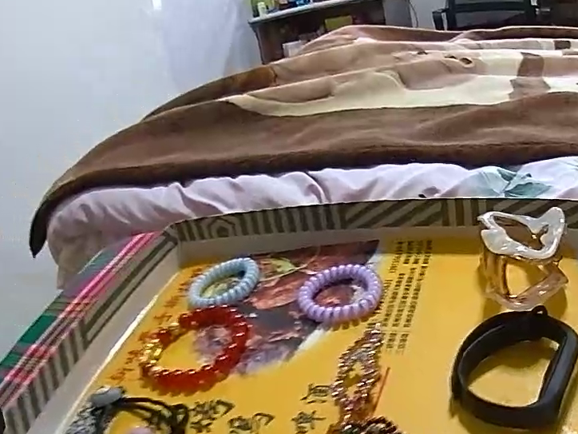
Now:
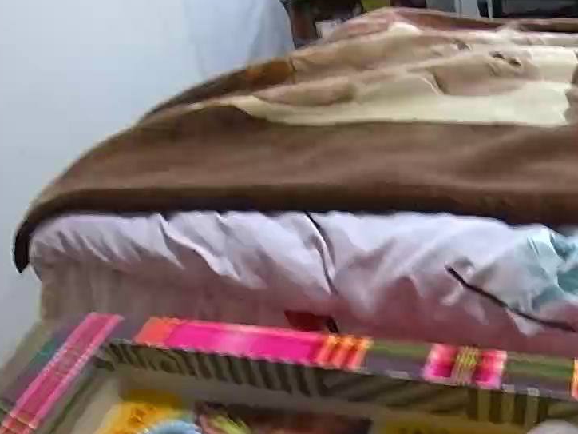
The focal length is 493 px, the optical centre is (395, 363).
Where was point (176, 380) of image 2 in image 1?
[229, 242]
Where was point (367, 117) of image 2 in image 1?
[343, 108]
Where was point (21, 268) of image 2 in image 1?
[35, 249]
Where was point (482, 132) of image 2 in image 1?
[440, 111]
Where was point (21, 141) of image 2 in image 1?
[19, 150]
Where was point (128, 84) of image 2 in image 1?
[114, 101]
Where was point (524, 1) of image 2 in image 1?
[476, 14]
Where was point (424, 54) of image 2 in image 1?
[387, 59]
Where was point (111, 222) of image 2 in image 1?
[131, 191]
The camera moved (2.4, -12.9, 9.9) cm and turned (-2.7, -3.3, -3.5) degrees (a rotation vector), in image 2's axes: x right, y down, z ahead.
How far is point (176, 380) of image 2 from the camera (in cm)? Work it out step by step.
Match in image 1: (229, 242)
Lens distortion: too large to triangulate
Depth ≈ 26.3 cm
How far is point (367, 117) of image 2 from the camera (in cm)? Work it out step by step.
Match in image 1: (343, 108)
Lens distortion: too large to triangulate
Depth ≈ 67.2 cm
